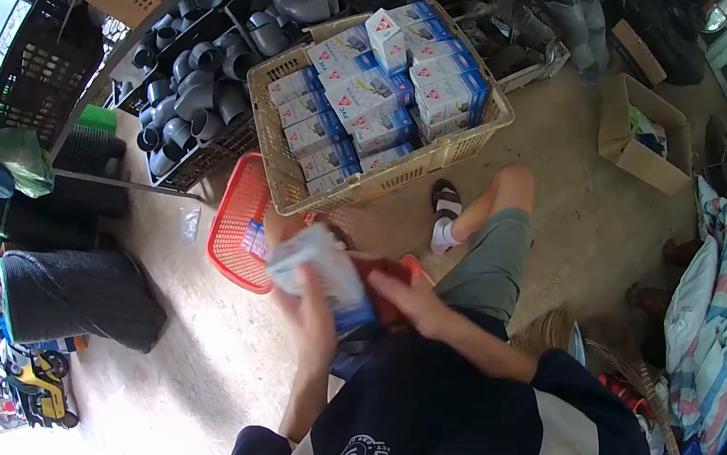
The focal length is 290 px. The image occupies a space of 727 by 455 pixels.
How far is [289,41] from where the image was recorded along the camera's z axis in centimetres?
76.8

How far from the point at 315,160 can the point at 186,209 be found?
36.33 inches

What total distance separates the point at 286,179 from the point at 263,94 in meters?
0.217

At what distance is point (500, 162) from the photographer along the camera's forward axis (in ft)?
3.370

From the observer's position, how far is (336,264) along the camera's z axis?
0.953ft

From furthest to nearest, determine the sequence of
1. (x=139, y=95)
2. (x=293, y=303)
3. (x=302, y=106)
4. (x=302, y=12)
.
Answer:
(x=139, y=95)
(x=302, y=12)
(x=302, y=106)
(x=293, y=303)

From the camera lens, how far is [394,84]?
20.59 inches

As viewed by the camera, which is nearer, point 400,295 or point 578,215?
point 400,295

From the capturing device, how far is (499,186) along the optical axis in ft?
1.967

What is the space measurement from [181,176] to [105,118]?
1132 millimetres

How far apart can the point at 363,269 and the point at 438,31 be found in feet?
1.640

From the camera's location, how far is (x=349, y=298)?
303mm

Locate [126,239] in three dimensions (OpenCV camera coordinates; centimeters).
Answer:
(-132.2, 8.7, 122.6)

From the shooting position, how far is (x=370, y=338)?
0.493m

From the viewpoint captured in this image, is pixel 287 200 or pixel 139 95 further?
pixel 139 95

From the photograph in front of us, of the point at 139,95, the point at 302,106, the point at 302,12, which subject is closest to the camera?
the point at 302,106

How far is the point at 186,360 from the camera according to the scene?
47.18 inches

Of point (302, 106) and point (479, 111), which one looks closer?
point (479, 111)

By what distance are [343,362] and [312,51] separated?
2.093 ft

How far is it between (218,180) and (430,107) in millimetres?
1084

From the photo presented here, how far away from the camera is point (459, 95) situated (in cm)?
47.2

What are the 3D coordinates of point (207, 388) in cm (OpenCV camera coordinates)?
(-79.2, 85.4, 118.5)

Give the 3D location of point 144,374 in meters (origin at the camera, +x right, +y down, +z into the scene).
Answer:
(-1.315, 0.938, 1.232)
